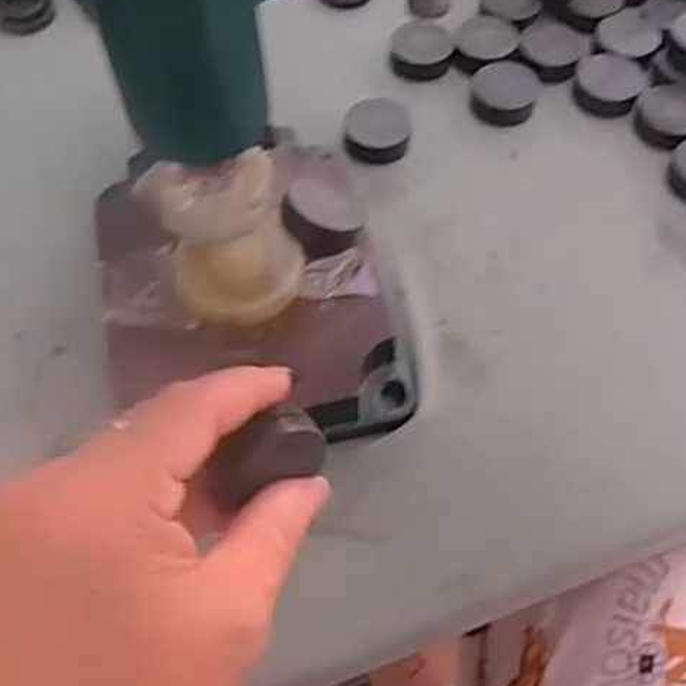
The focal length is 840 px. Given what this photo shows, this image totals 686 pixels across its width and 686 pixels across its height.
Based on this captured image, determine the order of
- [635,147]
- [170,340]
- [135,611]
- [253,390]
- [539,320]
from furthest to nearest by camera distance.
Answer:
[635,147] → [539,320] → [170,340] → [253,390] → [135,611]

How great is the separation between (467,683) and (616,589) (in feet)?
0.39

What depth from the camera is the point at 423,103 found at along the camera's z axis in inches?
16.65

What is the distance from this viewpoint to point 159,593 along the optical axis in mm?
199

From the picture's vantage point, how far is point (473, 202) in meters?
0.40

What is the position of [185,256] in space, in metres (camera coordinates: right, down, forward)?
(-0.062, -0.034, 0.328)

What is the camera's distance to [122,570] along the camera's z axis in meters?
0.19

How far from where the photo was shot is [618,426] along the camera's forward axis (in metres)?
0.34

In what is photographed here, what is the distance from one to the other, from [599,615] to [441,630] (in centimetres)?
8.7

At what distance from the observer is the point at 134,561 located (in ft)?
0.64

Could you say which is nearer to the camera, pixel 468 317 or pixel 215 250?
pixel 215 250

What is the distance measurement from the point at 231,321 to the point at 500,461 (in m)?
0.12

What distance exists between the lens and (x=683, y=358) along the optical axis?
0.35m

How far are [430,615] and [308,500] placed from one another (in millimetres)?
93

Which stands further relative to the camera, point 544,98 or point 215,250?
point 544,98

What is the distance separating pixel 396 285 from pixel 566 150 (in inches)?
4.74

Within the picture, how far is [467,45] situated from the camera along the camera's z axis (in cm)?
43.2

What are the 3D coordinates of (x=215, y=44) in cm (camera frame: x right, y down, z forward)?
(-3.4, -8.0, 22.3)

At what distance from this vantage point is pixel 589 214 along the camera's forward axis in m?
0.39

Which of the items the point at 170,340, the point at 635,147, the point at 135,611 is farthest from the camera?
the point at 635,147

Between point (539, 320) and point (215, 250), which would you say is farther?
point (539, 320)

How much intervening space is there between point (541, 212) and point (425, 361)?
0.10 m

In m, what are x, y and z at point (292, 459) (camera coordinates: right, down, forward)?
(-0.014, 0.034, 0.245)
